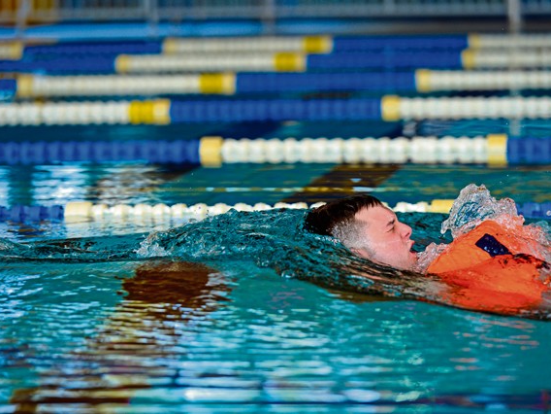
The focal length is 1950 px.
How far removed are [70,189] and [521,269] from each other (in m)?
4.04

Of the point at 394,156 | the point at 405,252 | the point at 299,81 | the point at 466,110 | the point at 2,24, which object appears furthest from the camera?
the point at 2,24

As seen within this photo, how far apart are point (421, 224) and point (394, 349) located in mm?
2394

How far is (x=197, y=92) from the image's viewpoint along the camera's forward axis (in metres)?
14.0

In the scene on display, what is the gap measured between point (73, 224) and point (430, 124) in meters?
4.07

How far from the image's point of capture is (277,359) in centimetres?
443

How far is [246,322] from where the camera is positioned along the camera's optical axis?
4896 millimetres

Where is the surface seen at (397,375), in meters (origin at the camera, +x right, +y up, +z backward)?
(0.26, -0.37, -4.23)

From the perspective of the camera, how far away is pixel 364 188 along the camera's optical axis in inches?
339

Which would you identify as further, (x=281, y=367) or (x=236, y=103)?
(x=236, y=103)

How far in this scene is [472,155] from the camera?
9.70 metres

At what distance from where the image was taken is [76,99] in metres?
14.0

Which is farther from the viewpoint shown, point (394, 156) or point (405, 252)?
point (394, 156)

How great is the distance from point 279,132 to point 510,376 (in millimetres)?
7257

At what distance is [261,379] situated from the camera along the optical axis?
4.21 metres

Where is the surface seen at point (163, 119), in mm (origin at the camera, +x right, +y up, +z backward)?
(-699, 548, -12146)

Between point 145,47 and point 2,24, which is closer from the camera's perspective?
point 145,47

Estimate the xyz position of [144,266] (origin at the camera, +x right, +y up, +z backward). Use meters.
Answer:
(-0.40, -0.18, -5.87)

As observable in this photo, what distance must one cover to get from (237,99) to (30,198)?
16.5 ft

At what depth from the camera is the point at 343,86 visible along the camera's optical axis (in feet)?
44.7

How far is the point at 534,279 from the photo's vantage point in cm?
517

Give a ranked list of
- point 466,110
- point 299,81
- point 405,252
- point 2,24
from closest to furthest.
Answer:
point 405,252 < point 466,110 < point 299,81 < point 2,24

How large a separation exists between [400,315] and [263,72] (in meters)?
9.99
